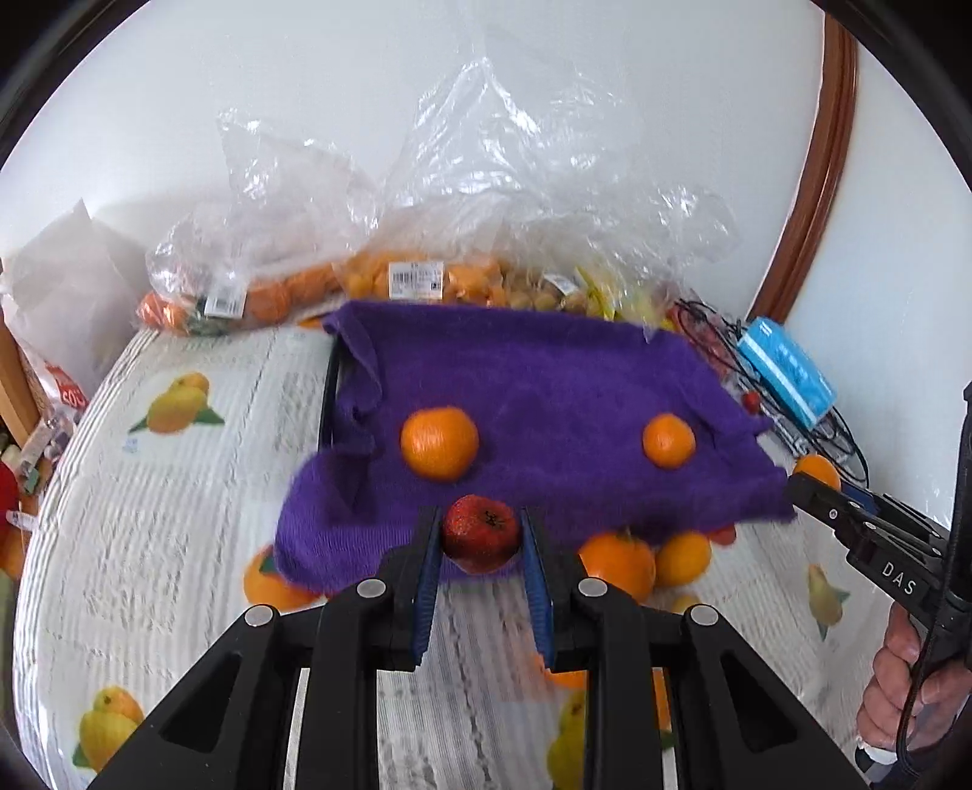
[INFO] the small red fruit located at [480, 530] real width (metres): 0.024
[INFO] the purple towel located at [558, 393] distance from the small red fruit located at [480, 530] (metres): 0.208
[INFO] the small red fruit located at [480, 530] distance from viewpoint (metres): 0.105
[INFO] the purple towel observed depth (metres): 0.295
